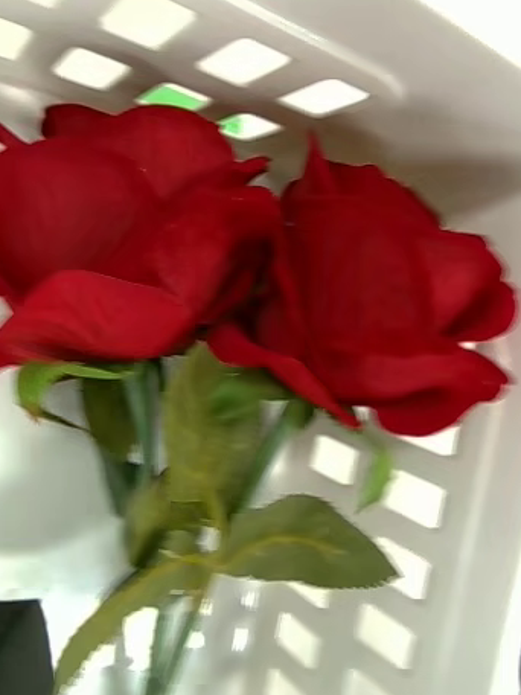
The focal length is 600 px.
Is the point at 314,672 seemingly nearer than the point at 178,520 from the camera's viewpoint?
No

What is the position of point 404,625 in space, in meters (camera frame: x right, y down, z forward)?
(0.048, 0.092, 0.201)

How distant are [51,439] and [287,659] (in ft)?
0.43

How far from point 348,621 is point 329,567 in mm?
61

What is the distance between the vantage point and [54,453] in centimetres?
19.8

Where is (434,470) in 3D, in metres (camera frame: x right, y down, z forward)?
(0.057, 0.040, 0.198)

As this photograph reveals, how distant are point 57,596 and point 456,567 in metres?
0.13

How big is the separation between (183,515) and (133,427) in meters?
0.03

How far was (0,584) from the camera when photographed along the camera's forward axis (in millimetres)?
196

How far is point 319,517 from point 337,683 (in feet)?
0.28

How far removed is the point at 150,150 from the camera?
0.15 meters

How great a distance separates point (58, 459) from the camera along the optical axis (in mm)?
199

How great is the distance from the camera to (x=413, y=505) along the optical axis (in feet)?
0.67

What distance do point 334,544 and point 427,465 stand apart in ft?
0.15

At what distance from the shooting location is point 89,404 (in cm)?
18.7

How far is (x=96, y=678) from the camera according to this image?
22.1 cm

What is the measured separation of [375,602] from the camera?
0.21 m

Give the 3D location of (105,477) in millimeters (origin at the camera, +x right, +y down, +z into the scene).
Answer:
(-52, 44, 205)

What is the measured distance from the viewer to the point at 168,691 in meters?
0.21
